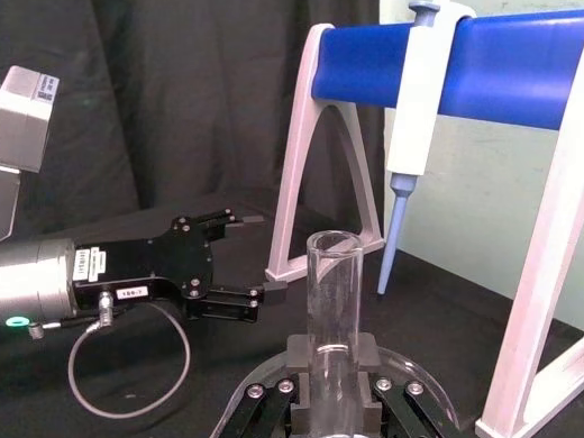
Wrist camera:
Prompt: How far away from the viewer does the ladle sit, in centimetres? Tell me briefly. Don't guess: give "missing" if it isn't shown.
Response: missing

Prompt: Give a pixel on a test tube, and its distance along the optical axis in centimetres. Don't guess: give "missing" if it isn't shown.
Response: (x=331, y=290), 13.2 cm

